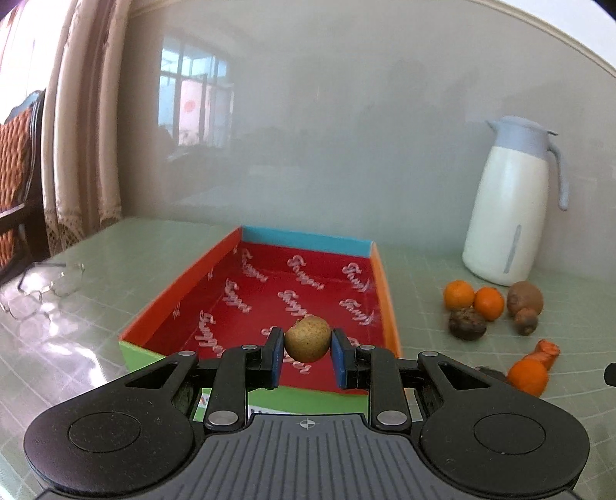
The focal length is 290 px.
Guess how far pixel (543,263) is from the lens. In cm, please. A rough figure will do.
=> I'd estimate 47 cm.
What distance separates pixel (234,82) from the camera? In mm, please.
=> Its depth is about 461 mm.
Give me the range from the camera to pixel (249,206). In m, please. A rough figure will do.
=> Roughly 0.55 m from the viewpoint.
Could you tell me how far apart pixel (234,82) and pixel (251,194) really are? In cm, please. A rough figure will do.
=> Around 23 cm, point to point.
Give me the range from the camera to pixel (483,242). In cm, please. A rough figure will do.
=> Close to 39 cm.
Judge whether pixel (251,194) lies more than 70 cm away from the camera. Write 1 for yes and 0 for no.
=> 0
